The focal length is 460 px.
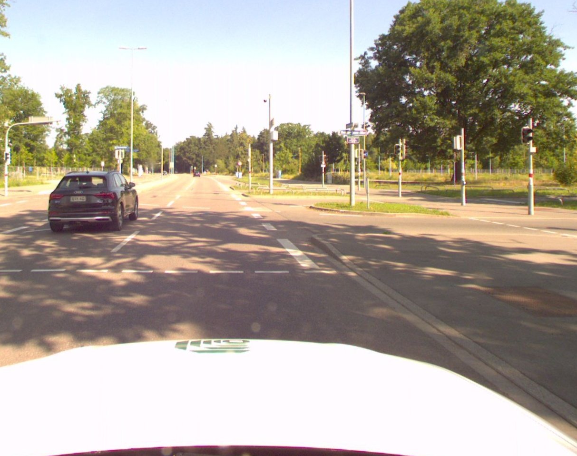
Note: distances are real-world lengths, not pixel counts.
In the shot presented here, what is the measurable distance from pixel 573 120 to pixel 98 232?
47.7 m

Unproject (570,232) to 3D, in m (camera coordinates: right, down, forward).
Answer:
(6.84, -0.01, 13.15)

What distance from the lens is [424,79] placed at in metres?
44.2

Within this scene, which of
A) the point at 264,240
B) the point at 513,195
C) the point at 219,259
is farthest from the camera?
the point at 513,195

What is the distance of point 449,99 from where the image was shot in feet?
155

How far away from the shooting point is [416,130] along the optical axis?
2183 inches

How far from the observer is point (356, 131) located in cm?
1904

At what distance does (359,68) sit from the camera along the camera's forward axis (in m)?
51.4

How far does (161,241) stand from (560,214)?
49.6ft

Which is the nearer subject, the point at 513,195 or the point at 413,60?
the point at 513,195

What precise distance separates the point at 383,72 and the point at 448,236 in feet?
128

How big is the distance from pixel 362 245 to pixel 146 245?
423 cm

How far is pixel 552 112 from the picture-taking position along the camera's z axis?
4246 cm

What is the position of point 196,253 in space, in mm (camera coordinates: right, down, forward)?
(-1737, 464, 8410)

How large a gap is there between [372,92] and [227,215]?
37.5 metres

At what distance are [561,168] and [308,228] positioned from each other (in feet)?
135

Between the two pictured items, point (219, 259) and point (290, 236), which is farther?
point (290, 236)

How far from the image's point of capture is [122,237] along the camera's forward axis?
1022cm

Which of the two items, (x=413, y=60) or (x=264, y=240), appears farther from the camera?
(x=413, y=60)

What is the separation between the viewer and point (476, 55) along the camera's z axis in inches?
1667

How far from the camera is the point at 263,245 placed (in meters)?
9.50

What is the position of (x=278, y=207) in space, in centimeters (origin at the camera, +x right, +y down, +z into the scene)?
(-56, -86, 1911)

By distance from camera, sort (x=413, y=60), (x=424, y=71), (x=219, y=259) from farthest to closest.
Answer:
(x=413, y=60)
(x=424, y=71)
(x=219, y=259)
